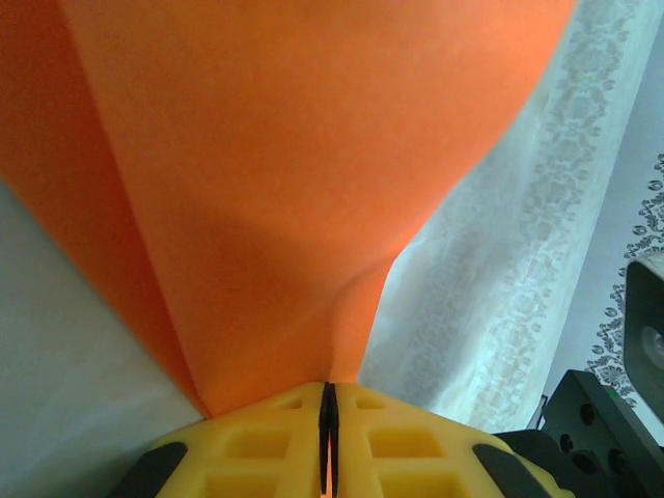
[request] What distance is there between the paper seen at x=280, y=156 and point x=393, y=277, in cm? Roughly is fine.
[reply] I'd say 6 cm.
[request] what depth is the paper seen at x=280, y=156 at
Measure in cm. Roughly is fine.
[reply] That's 6 cm.
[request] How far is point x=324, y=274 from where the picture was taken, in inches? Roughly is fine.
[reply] It's 3 in away.
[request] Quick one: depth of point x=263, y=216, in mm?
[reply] Around 66 mm.
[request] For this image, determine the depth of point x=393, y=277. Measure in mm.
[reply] It's 114 mm away.
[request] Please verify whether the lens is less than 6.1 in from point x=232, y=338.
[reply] Yes.
